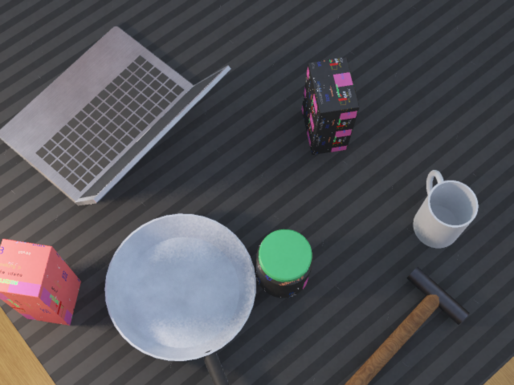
how far is the pan at 181,289 from point 60,305 in real life
[1] 0.1 metres [2] 0.2 metres
2
Camera-to-laptop at 102,116 range?
[1] 0.8 metres [2] 1.3 metres
2
What's the distance from my viewpoint to the box at 329,105?
[1] 1.2 metres [2] 0.6 metres [3] 0.3 metres [4] 0.1 metres
1
Determine whether the pan at 181,289 is positioned at a distance of less than 2 metres from the camera.
[1] No [2] Yes
2
